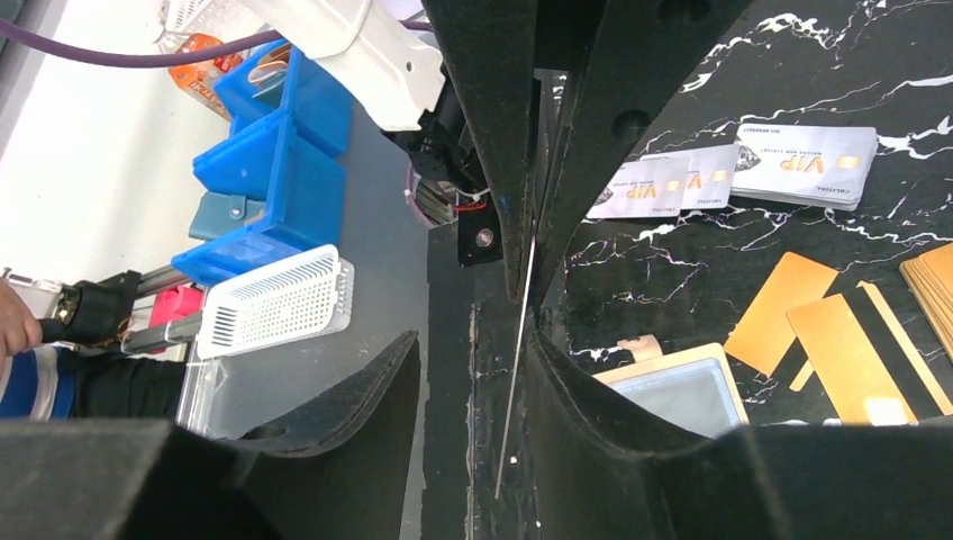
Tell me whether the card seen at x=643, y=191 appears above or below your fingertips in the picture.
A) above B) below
A)
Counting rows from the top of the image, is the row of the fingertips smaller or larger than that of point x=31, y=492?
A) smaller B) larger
A)
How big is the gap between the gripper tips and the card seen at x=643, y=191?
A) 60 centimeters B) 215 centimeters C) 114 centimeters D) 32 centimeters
D)
